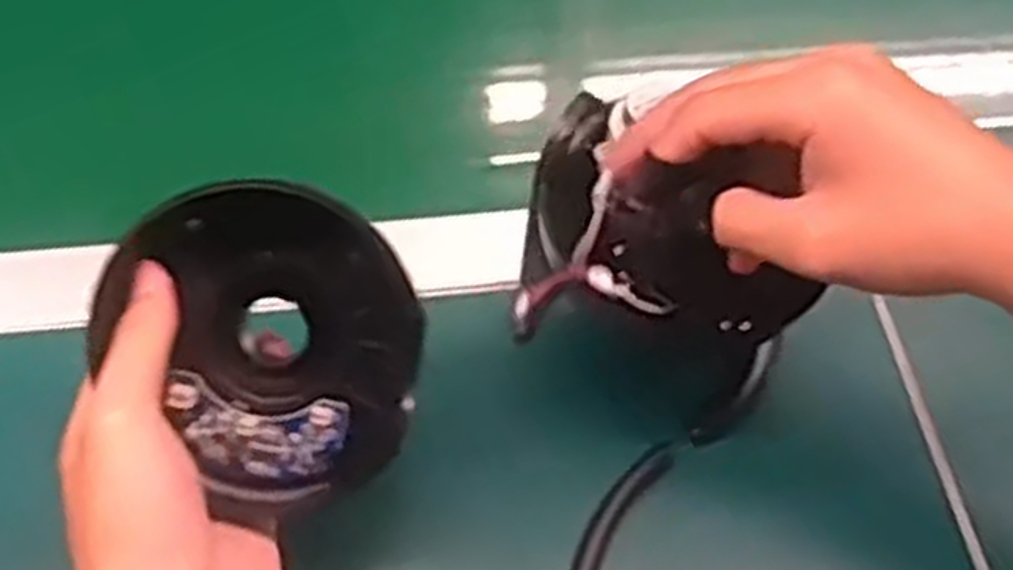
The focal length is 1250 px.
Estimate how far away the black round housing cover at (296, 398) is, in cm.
44.2
